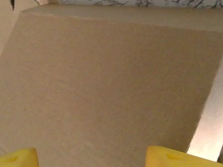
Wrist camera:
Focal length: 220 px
In this image, the depth of the broad box panel at (110, 91) is roughly 0.125 m.
The distance from the broad box panel at (110, 91) to the spot at (36, 69) is 0.074 m.
The spot at (36, 69) sits 0.167 m from the camera.
Between the spot at (175, 126) and the spot at (126, 19), the one more in the foreground is the spot at (175, 126).
The Euclidean distance from the spot at (175, 126) to the spot at (133, 101) measures 0.025 m.
In this image, the depth of the spot at (104, 83) is roughly 0.129 m.
Between the spot at (104, 83) and the spot at (1, 153), the distance is 0.104 m.
From the viewpoint of this photo, the spot at (96, 75) is 0.134 m away.
